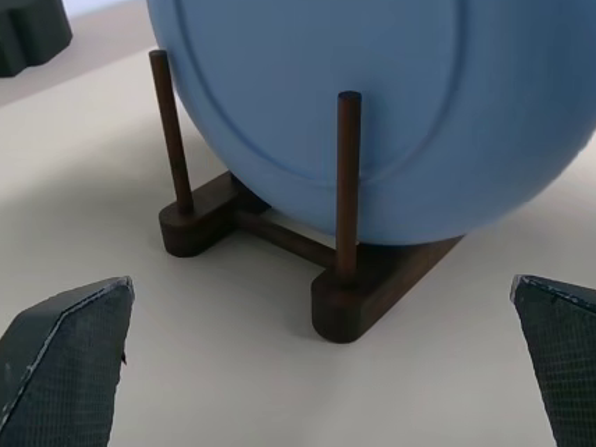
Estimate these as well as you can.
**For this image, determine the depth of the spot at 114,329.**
0.090m

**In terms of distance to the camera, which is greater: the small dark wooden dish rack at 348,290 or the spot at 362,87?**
the small dark wooden dish rack at 348,290

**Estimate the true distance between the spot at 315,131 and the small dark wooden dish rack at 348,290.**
0.060m

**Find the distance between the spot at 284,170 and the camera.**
0.214m

